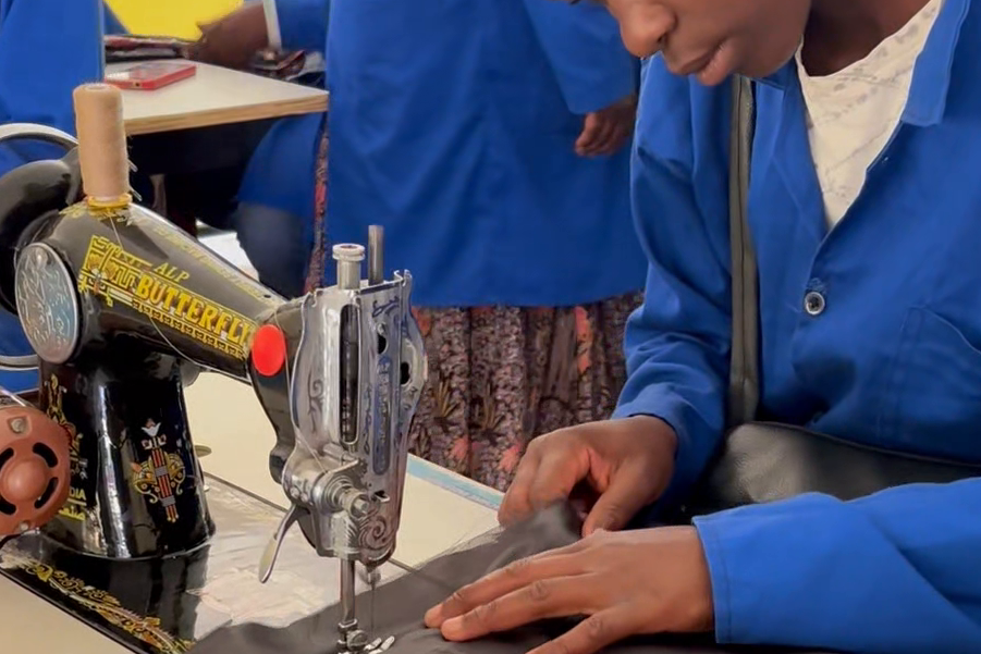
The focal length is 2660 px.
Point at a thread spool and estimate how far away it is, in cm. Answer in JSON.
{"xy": [101, 146], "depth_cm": 171.3}
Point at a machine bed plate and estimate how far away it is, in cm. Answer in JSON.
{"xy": [174, 584], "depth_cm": 173.4}
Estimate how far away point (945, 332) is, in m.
1.594
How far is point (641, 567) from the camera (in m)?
1.493
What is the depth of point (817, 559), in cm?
147.5
